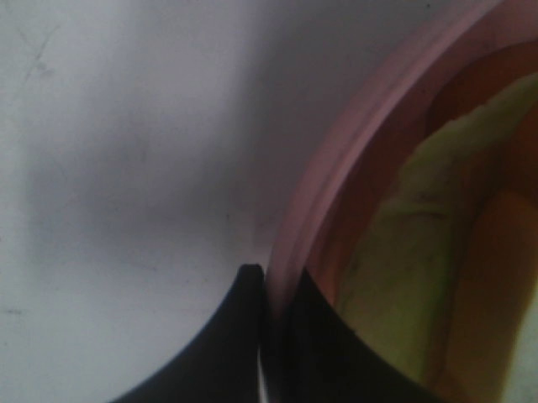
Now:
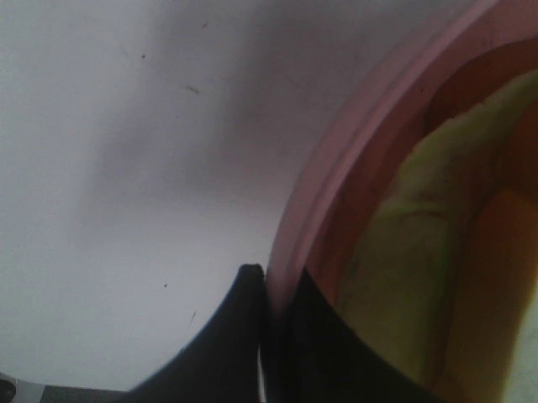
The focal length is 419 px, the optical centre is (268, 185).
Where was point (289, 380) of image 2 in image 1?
on the gripper
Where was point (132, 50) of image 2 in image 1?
out of view
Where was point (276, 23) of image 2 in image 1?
[100, 219]
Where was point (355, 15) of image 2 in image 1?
[209, 179]
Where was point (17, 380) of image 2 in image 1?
out of view
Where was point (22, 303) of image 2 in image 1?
out of view
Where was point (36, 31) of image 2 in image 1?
out of view
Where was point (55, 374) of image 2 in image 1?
out of view
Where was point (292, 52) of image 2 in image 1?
[137, 242]
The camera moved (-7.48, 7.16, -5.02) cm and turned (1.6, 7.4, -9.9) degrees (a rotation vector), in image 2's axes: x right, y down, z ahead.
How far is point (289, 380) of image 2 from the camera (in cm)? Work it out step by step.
Same point in image 1: it moves with the camera, so can't triangulate
Depth by eye ~ 8.8 cm
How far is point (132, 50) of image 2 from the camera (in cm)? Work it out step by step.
Same point in image 1: out of view, so can't triangulate
Depth by eye ~ 16.4 cm
